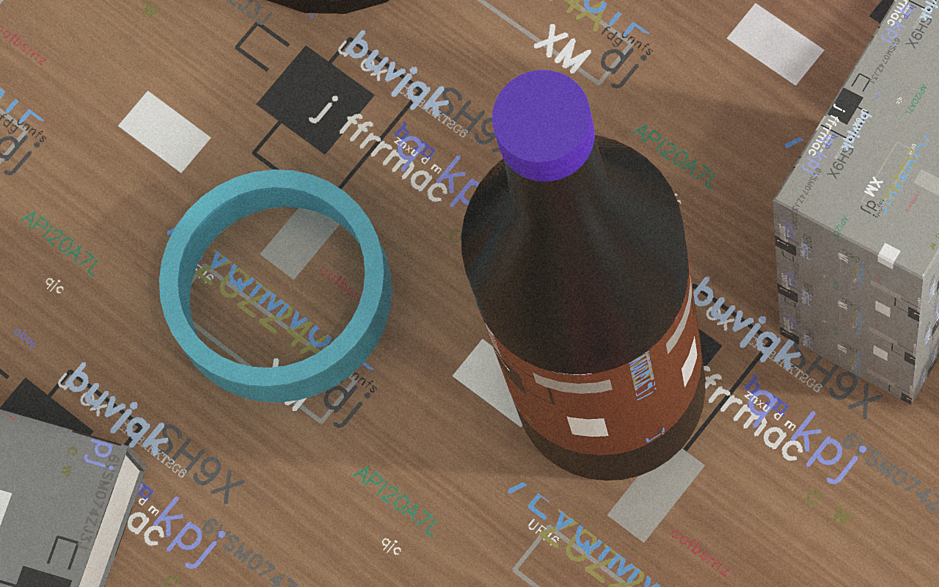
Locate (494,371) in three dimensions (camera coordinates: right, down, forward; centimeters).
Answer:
(1.0, 3.1, 120.4)

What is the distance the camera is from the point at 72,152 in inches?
49.37

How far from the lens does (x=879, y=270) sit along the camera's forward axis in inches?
41.19

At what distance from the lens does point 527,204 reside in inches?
37.42

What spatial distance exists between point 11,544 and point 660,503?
0.254 m

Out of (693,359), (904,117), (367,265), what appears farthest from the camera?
(367,265)

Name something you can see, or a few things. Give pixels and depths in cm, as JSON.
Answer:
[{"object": "bottle", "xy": [584, 286], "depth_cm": 98.7}]

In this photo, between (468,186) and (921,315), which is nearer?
(921,315)

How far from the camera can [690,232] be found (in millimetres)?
1212

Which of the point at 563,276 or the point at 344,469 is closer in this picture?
the point at 563,276

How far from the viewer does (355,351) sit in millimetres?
1194

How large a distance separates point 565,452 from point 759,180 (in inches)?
5.78

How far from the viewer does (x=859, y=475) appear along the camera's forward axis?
1.174 m

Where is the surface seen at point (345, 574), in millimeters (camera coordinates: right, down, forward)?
(-49, 111, 1185)

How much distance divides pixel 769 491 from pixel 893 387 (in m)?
0.063

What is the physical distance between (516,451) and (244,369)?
113 millimetres

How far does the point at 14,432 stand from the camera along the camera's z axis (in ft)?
3.882

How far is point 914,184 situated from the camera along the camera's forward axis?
1039mm
